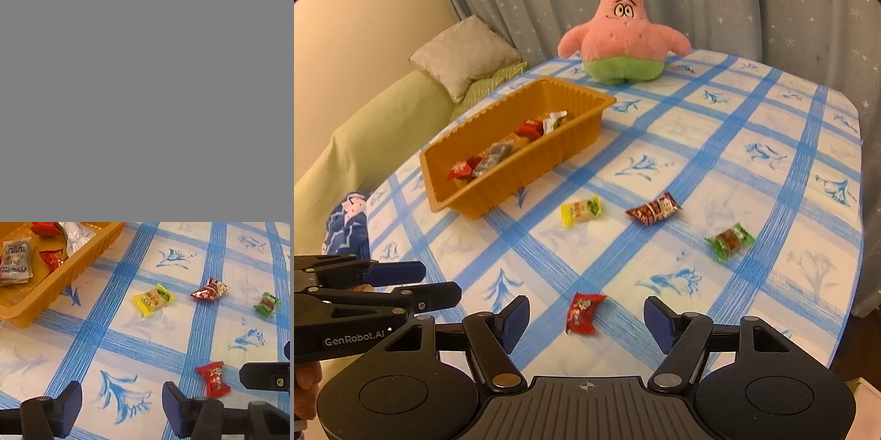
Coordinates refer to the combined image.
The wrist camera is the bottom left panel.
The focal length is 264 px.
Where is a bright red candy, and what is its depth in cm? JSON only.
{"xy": [213, 379], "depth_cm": 23.8}
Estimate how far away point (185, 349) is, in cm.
27.8
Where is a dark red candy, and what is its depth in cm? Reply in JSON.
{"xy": [211, 290], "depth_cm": 31.3}
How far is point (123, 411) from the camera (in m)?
0.233
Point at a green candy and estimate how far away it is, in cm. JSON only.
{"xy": [266, 304], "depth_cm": 30.9}
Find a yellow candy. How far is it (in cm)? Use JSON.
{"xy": [153, 299], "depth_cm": 30.3}
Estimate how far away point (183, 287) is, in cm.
33.6
